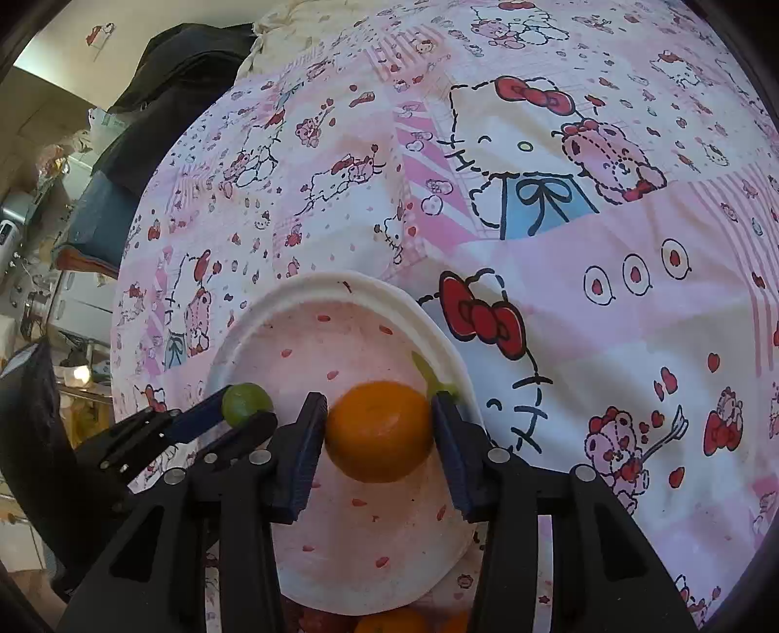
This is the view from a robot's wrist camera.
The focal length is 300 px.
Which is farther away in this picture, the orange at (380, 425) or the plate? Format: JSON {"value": "plate"}
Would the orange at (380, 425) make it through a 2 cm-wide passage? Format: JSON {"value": false}
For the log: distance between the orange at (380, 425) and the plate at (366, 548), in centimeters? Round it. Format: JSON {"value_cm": 10}
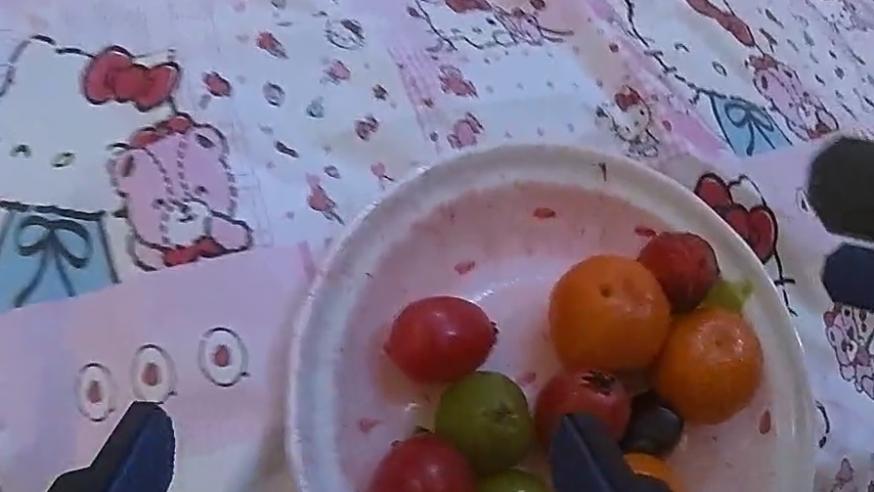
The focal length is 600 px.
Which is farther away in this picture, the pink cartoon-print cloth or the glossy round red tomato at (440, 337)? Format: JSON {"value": "pink cartoon-print cloth"}
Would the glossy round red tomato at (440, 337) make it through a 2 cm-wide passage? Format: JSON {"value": false}
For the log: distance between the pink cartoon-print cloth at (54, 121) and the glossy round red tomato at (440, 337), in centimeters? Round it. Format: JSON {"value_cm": 17}
